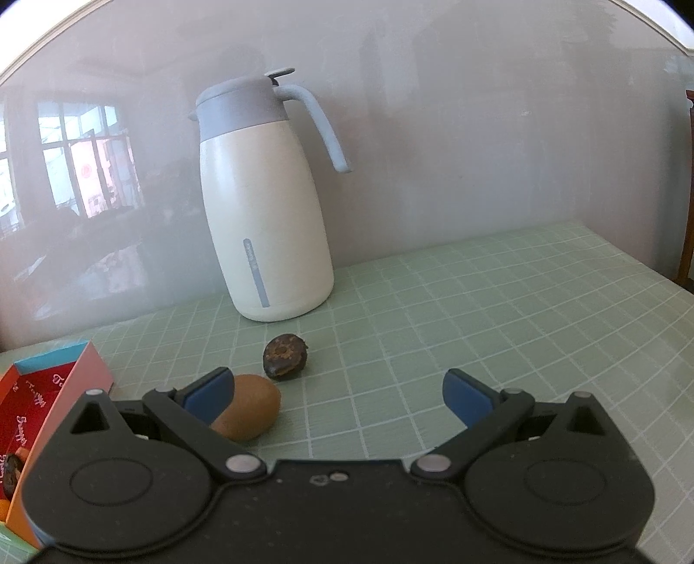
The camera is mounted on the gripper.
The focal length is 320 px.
Q: In this picture, how far from the camera is the point at 322,73?
[A] 69.7 cm
[B] 34.9 cm
A: B
Q: In this picture, how far from the camera is the brown kiwi at 251,411?
[A] 20.4 cm
[B] 7.6 cm
[C] 4.6 cm
[D] 12.4 cm
A: A
Q: In this picture, how far from the camera is the point at 206,119?
[A] 50.0 cm
[B] 27.4 cm
A: B
Q: In this picture, how far from the camera is the dark round fruit at 284,355?
[A] 26.5 cm
[B] 70.0 cm
[C] 43.1 cm
[D] 113.7 cm
A: A
Q: In this picture, how far from the camera is the white thermos jug at 260,203?
[A] 53.4 cm
[B] 30.0 cm
A: B
Q: In this picture, how far from the camera is the point at 518,349?
[A] 24.6 cm
[B] 14.1 cm
[C] 42.9 cm
[D] 8.0 cm
A: A
Q: What's the camera depth reading for the point at 590,267?
[A] 33.1 cm
[B] 61.5 cm
A: A
Q: Taking depth into account, what's the distance between the brown kiwi at 251,411 and the white thermos jug at 260,203?
[A] 19.5 cm
[B] 9.6 cm
A: A
